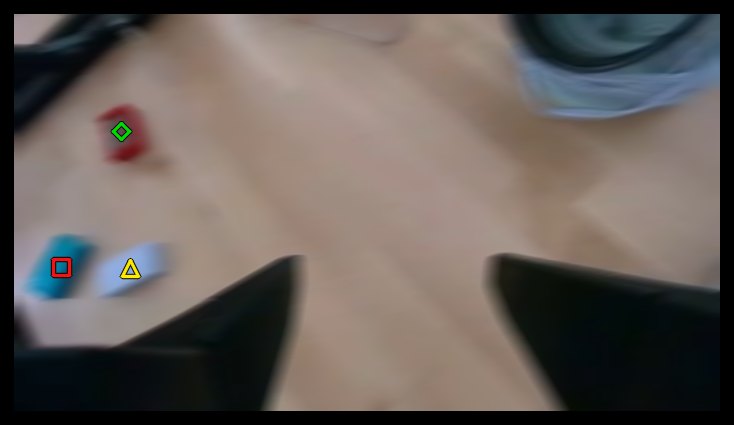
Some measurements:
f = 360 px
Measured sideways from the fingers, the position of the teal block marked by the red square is 332 mm to the left.
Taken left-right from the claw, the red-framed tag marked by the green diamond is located 293 mm to the left.
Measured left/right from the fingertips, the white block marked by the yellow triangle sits 246 mm to the left.
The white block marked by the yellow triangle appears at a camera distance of 354 mm.
